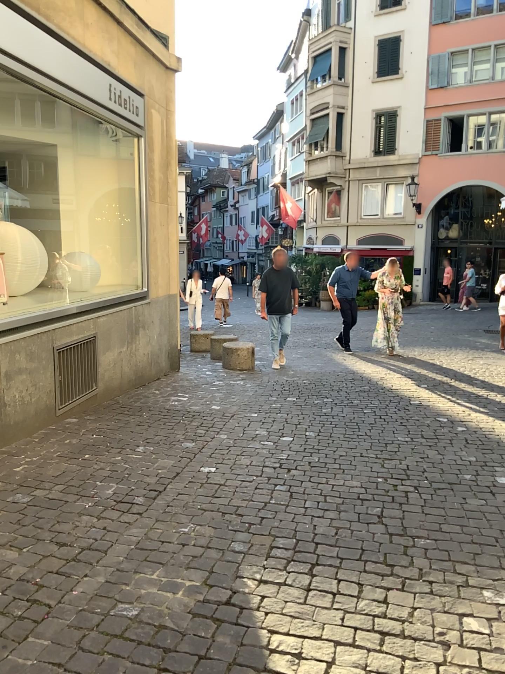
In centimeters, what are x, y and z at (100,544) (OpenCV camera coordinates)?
(-72, 103, 267)

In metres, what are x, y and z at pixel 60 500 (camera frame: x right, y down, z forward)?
(-1.07, 0.96, 3.15)

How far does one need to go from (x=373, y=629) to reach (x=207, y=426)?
2.84 meters

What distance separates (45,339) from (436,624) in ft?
11.2

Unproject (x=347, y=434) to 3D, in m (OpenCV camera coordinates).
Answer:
(0.80, 0.88, 4.69)

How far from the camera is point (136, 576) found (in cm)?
241

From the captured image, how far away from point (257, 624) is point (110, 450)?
7.24ft

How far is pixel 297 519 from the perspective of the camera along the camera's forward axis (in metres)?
3.05

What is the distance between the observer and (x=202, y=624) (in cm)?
211

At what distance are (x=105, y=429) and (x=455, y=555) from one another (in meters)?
2.87

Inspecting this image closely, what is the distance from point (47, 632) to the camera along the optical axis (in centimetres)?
203

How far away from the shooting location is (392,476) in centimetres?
374

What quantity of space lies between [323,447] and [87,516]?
1975 mm

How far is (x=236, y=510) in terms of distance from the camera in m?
3.12

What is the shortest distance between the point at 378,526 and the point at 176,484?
4.11 ft

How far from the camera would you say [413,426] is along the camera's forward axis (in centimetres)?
495

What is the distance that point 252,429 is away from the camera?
4.78 metres

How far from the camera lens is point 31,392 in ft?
14.1
